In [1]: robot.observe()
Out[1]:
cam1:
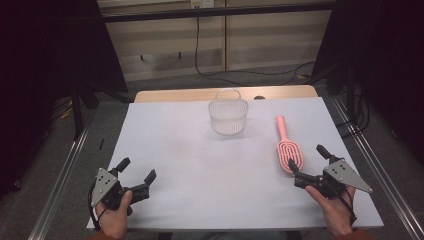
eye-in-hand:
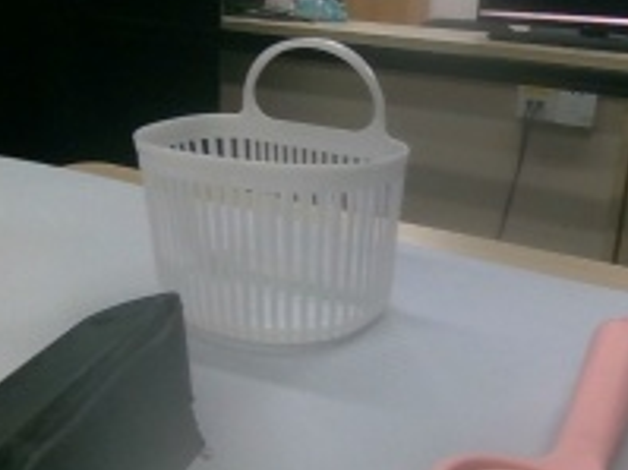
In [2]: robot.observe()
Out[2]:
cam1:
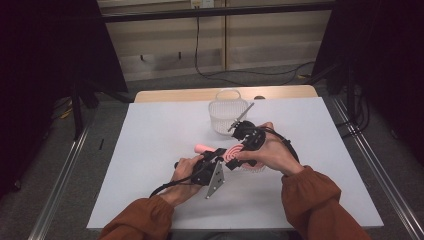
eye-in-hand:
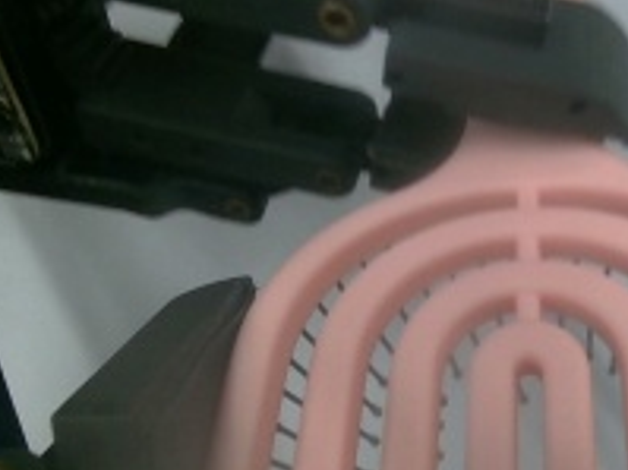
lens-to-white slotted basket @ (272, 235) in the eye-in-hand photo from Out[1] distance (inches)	12.6
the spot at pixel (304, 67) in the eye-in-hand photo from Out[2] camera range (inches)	9.1
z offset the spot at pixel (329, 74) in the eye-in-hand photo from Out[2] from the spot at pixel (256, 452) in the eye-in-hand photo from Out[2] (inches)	5.9
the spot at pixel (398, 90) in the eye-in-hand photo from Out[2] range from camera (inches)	4.0
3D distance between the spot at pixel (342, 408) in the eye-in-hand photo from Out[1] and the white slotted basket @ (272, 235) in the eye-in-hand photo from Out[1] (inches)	3.3
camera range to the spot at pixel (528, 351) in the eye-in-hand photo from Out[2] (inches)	2.6
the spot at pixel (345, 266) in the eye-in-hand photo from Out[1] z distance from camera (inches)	13.1
